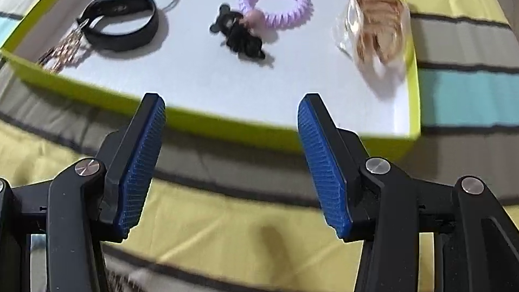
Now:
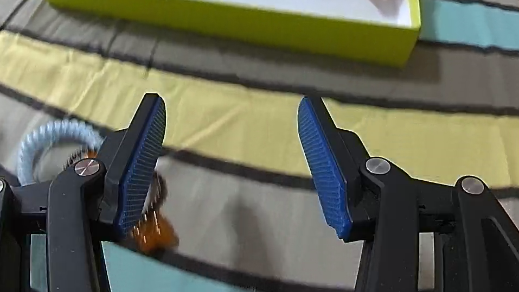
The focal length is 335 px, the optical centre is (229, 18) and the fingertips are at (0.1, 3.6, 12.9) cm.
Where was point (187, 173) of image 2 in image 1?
[168, 287]
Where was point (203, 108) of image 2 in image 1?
[181, 219]
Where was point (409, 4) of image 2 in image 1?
[408, 93]
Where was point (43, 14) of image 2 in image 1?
[14, 92]
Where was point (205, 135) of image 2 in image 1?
[185, 249]
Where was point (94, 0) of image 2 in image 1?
[63, 86]
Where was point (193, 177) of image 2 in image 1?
[174, 291]
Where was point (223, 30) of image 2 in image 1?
[200, 129]
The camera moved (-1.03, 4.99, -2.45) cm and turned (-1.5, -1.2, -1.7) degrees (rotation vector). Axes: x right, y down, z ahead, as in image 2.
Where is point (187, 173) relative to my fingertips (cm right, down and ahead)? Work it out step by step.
Match in image 1: (168, 287)
Lens distortion: too large to triangulate
Estimated depth: about 14.9 cm
Right of the camera: about -2.0 cm
Down from the camera: about 7.5 cm
Offset = (right, down, depth) - fingertips = (-2.0, 7.5, 14.9) - (0.1, 3.6, 12.9) = (-2.1, 3.9, 2.0) cm
Between the fingers? no
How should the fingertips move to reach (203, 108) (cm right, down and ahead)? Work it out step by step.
Match in image 1: (181, 219)
Lens distortion: too large to triangulate
Estimated depth: about 17.5 cm
Right of the camera = (x - centre x) * depth / focal length = (203 - 229) * 17.5 / 335 = -1.4 cm
Down from the camera = (y - centre y) * depth / focal length = (108 - 18) * 17.5 / 335 = 4.7 cm
Offset = (right, down, depth) - fingertips = (-1.4, 4.7, 17.5) - (0.1, 3.6, 12.9) = (-1.5, 1.1, 4.6) cm
Between the fingers? no
